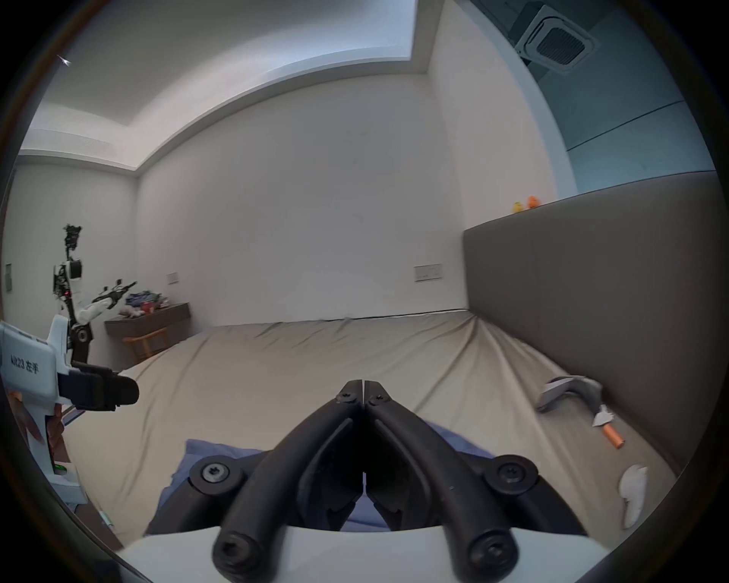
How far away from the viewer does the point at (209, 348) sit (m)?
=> In camera coordinates, the point at (209, 348) has a depth of 1.02 m.
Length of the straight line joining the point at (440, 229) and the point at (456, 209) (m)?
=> The Euclidean distance from the point at (440, 229) to the point at (456, 209) measures 0.18 m.
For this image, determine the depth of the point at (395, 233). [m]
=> In camera coordinates, the point at (395, 233) has a depth of 1.31 m.
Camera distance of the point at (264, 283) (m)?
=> By my estimate, the point at (264, 283) is 1.43 m from the camera.
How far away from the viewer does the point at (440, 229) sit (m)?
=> The camera is separated from the point at (440, 229) by 1.28 m.
